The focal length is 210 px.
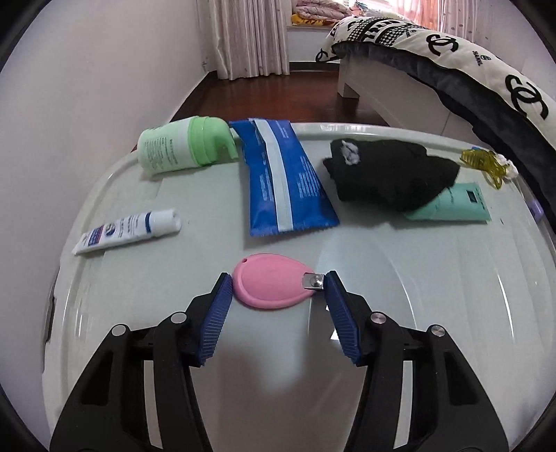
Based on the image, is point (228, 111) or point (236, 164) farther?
point (228, 111)

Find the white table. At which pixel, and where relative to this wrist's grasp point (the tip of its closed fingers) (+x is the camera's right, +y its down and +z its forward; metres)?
(434,296), offset (0.104, 0.012, -0.021)

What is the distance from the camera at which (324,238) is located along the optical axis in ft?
0.458

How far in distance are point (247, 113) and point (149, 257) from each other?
114.5 centimetres

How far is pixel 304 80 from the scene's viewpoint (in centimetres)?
137.7

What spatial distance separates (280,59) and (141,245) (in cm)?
179.8

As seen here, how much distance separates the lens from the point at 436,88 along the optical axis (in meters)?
0.370

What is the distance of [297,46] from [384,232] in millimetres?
1891

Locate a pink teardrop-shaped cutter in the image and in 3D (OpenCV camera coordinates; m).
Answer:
(270,287), at (-0.005, 0.034, 0.115)

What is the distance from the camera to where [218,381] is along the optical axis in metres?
0.090

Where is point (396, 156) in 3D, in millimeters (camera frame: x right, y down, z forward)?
(81, -48, 127)

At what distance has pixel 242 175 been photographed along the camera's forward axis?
6.86 inches

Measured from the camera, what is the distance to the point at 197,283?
0.123 metres

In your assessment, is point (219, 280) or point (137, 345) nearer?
point (137, 345)

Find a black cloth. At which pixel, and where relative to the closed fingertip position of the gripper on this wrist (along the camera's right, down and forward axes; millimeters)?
[392,173], offset (72, -68, -10)

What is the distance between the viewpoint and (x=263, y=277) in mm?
118

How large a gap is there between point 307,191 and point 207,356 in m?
0.113

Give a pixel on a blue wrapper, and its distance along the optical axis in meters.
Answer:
(284, 177), 0.138 meters

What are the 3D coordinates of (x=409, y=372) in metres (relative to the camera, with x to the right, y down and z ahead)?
(0.076, 0.086, 0.086)

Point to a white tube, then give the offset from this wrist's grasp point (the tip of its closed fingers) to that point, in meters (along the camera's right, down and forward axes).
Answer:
(128,231), offset (-0.113, -0.030, 0.001)

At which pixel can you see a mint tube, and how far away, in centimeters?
[455, 205], 12.3 centimeters

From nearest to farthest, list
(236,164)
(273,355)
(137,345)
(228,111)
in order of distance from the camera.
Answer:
(137,345), (273,355), (236,164), (228,111)

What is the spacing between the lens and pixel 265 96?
47.26 inches
